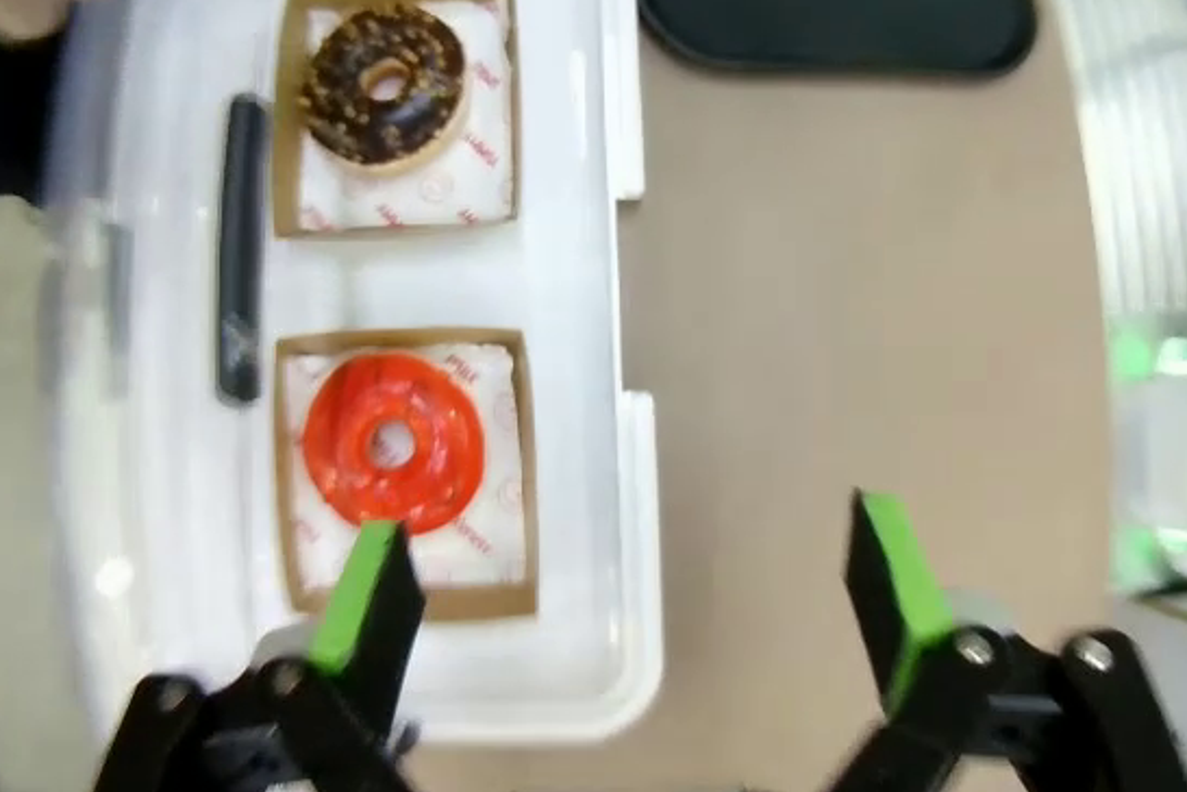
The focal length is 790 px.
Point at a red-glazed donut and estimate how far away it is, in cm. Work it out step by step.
Pixel: (375, 390)
Endpoints: (306, 426), (484, 456)
Apparent size = √((484 − 306)² + (456 − 426)²) = 181 px
True size ≈ 9.1 cm
Depth = focal length × true size / apparent size = 790 × 9.1 / 181 = 39.7 cm
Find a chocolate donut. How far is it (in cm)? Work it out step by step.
Pixel: (383, 85)
Endpoints: (328, 147), (448, 27)
Apparent size = √((448 − 328)² + (147 − 27)²) = 170 px
True size ≈ 9.0 cm
Depth = focal length × true size / apparent size = 790 × 9.0 / 170 = 41.8 cm
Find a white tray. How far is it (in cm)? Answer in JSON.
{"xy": [170, 549], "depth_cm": 39.9}
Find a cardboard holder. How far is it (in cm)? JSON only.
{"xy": [479, 601], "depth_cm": 38.2}
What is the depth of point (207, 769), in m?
0.084
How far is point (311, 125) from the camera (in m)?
0.398
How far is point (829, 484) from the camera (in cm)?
40.5
